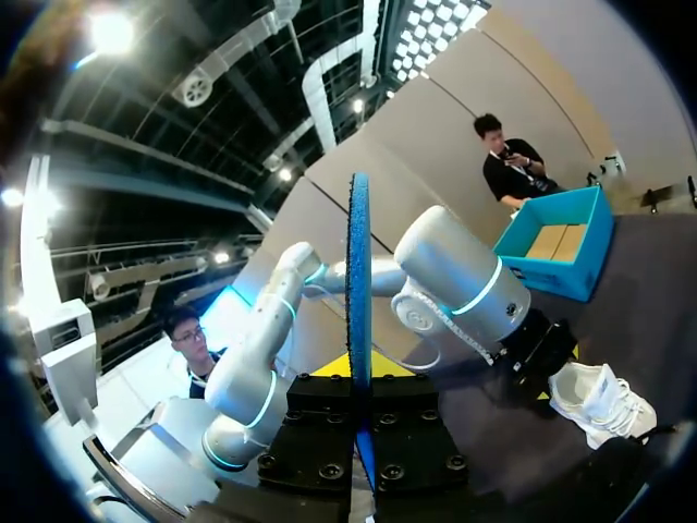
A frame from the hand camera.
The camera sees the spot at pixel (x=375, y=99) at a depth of sixteen feet.
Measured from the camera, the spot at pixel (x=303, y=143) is eighteen feet away.
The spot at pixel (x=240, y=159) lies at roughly fifteen feet from the camera.
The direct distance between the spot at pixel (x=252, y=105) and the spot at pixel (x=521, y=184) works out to sixteen feet.
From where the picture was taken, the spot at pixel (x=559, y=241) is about two feet away.
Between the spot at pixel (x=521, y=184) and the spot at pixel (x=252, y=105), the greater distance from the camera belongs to the spot at pixel (x=252, y=105).
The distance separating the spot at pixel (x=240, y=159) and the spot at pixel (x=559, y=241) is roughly twenty feet.
